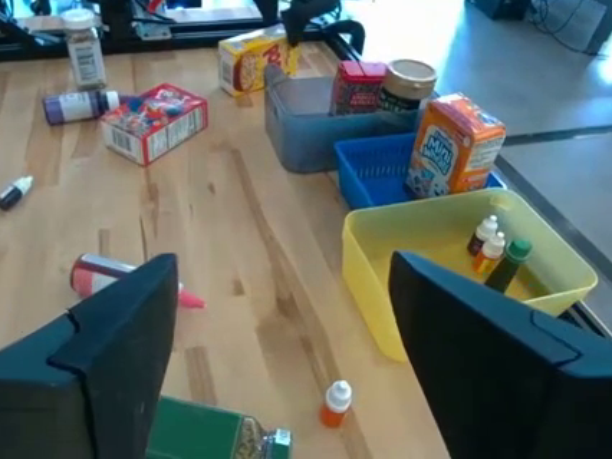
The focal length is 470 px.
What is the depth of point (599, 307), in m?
1.45
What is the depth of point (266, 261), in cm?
46.0
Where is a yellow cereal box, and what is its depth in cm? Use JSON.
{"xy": [255, 49], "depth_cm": 66.0}
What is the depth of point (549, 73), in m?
2.69
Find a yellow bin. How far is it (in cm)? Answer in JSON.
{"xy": [427, 227], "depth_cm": 45.7}
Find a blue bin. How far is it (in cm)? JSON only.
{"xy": [372, 158], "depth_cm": 53.9}
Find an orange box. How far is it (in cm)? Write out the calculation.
Location: (461, 134)
Endpoints: (417, 136), (490, 167)
Span in pixels = sqrt((490 - 417)^2 + (167 - 136)^2) = 79 px
Physical span: about 7.8 cm
Distance from the camera = focal length * physical span / span in pixels = 470 * 7.8 / 79 = 46.4 cm
